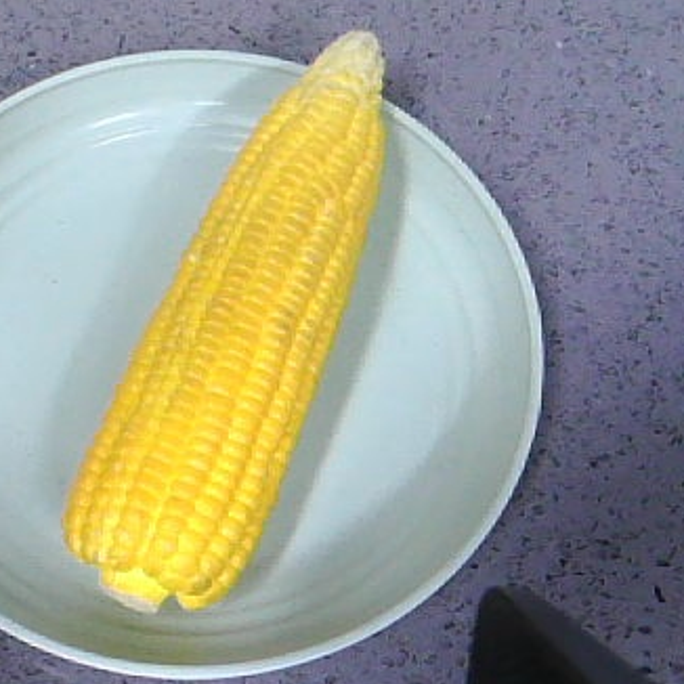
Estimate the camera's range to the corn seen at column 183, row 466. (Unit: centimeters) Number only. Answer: 25.4
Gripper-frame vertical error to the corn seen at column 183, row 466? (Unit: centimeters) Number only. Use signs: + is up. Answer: -3.6
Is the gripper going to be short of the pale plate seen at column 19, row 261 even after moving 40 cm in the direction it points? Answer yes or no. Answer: No.
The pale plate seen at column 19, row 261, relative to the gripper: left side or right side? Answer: left
